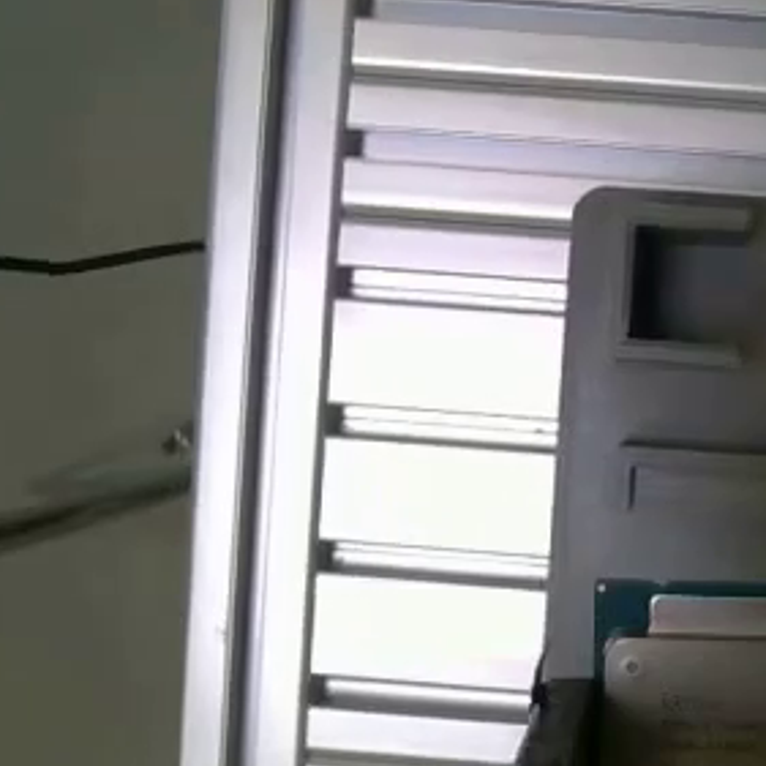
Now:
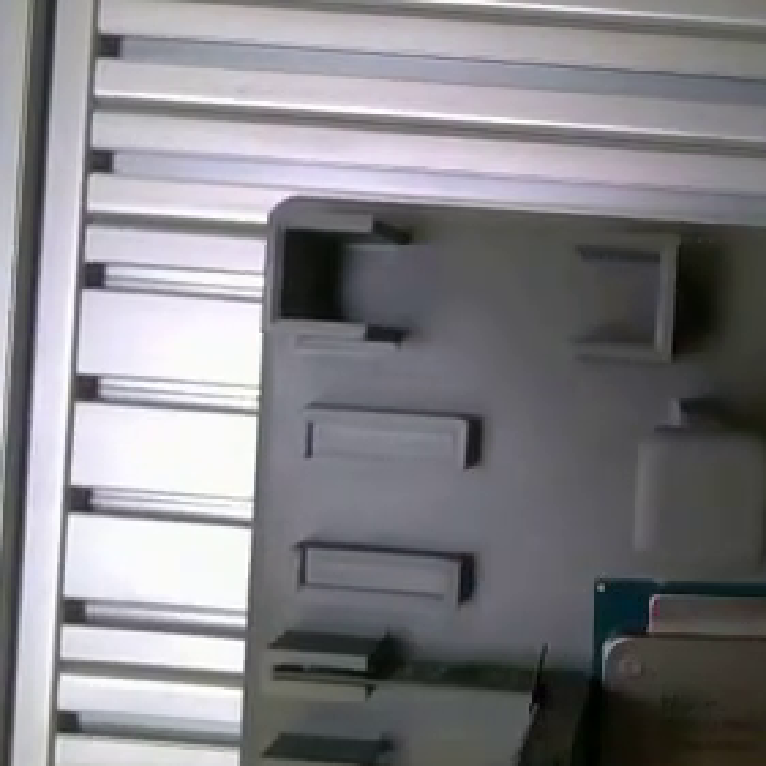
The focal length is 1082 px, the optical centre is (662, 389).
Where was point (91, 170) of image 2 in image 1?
[345, 155]
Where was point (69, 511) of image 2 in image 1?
[316, 569]
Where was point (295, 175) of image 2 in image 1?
[598, 162]
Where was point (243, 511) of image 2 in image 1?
[536, 570]
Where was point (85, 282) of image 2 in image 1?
[338, 291]
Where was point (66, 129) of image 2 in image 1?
[315, 107]
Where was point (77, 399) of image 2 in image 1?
[327, 433]
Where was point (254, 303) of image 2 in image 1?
[551, 317]
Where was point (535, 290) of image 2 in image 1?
out of view
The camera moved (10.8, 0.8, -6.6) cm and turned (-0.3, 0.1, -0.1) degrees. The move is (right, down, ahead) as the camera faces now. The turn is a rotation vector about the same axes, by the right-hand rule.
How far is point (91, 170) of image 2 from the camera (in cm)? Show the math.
In image 1: (345, 155)
Lens distortion: small
Without the rotation = (345, 155) rotated by (0.3, -0.1, 0.1) degrees = (343, 148)
Disparity in x = 343 − 91 = 252 px
Pixels from centre = 343 − 662 = -319 px
Depth = (focal length × move right − pixels from centre × move ahead) / disparity = (1082 × 10.8 − (-319) × (-6.6)) / 252 = (11685.6 − 2105.4) / 252 = 9580.2 / 252 = 38.0 cm
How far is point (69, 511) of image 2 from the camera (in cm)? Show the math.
In image 1: (316, 569)
Lens distortion: small
Without the rotation = (316, 569) rotated by (0.3, -0.1, 0.1) degrees = (314, 563)
Disparity in x = 314 − 69 = 245 px
Pixels from centre = 314 − 662 = -348 px
Depth = (focal length × move right − pixels from centre × move ahead) / disparity = (1082 × 10.8 − (-348) × (-6.6)) / 245 = (11685.6 − 2296.8) / 245 = 9388.8 / 245 = 38.3 cm
